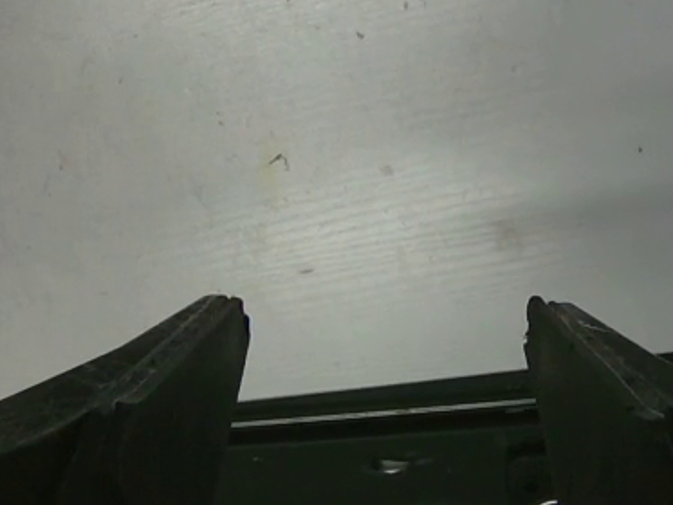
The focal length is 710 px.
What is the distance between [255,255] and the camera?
31.0 centimetres

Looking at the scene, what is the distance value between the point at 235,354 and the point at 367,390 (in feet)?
0.580

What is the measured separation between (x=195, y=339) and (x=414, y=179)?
0.579 ft

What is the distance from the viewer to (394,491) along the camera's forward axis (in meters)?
0.329

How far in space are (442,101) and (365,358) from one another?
115 mm

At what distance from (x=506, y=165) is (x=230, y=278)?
12.9cm

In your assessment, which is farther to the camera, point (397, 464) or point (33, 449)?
point (397, 464)

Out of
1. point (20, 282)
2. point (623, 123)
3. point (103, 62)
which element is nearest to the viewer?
point (623, 123)

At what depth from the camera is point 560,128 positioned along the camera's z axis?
25.9 centimetres

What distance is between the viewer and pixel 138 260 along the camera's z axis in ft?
1.072

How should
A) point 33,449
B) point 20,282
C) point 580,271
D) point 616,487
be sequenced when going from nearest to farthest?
point 33,449 < point 616,487 < point 580,271 < point 20,282

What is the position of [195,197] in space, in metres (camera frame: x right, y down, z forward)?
(-0.060, -0.024, 0.309)

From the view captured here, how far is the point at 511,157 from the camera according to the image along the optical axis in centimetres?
26.8

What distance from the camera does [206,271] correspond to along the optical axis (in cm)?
31.9

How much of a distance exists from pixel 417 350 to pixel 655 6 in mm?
164

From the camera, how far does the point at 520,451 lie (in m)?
0.302

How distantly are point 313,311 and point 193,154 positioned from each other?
8.4cm

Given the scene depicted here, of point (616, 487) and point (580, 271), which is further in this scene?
point (580, 271)

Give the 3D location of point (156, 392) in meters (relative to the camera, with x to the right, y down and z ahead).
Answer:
(-0.024, 0.018, 0.098)

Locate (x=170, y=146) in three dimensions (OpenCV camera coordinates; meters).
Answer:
(-0.070, -0.045, 0.305)

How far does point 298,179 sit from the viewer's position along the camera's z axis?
0.294 meters

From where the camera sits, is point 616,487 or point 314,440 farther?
point 314,440

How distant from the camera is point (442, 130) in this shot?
0.271m
